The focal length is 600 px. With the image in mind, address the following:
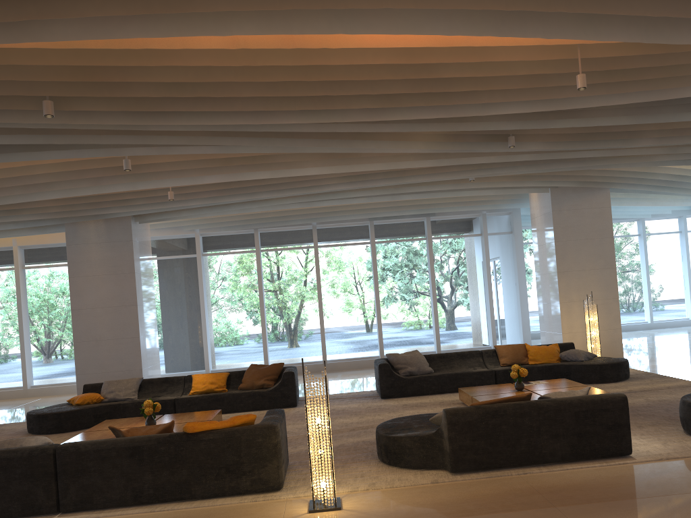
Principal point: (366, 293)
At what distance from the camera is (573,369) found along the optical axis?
376 inches

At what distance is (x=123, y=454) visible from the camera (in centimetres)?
507

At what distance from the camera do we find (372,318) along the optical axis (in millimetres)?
14548

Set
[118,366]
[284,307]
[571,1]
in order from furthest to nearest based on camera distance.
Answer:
[284,307], [118,366], [571,1]

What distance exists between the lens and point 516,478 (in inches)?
200

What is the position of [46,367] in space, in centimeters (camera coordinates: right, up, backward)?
(-747, -172, -1399)

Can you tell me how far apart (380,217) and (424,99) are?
26.6 feet

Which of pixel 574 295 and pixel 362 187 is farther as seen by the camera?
pixel 574 295

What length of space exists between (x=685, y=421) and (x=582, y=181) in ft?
22.5

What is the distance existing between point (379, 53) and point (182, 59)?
5.92ft

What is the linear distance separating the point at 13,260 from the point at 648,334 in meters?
16.6

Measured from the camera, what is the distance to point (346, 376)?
1296 centimetres

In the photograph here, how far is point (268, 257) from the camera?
14394mm

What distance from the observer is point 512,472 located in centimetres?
521

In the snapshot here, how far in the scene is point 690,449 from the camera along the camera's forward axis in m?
5.47

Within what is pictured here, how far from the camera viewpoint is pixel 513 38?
5.70 meters

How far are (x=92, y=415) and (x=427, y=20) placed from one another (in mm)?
7596

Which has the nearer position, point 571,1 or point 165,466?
point 571,1

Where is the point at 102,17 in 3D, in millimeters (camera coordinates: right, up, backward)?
(-1777, 1856, -4027)

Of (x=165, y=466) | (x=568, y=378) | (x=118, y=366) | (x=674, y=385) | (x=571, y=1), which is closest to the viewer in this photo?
(x=571, y=1)

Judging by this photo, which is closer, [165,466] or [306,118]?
[165,466]

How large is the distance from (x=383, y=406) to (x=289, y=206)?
4644 mm

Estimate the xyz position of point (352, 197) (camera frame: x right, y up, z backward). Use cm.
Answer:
(-26, 184, -1151)
